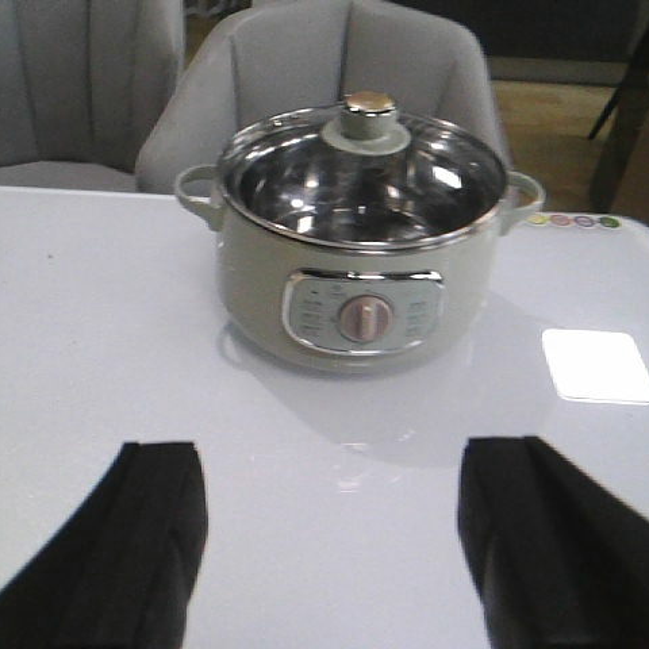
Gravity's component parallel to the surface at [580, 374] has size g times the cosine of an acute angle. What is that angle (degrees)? 90°
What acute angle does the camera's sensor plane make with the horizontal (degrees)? 49°
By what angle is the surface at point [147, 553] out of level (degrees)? 23°
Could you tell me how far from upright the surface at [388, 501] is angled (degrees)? 90°
